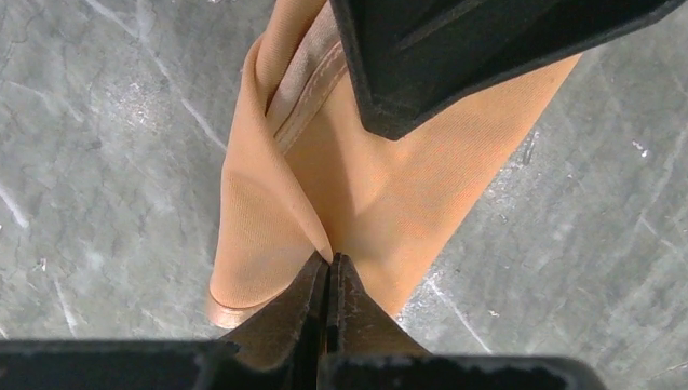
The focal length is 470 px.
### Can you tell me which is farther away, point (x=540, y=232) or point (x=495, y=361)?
The more distant is point (x=540, y=232).

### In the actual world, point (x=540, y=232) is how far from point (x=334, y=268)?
It comes to 3.1 inches.

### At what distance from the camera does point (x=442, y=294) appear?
6.8 inches.

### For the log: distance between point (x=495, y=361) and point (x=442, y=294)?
They're about 5.6 inches apart.

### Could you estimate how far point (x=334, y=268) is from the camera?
Its depth is about 5.0 inches.

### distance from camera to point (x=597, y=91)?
Point (x=597, y=91) sits about 5.6 inches away.

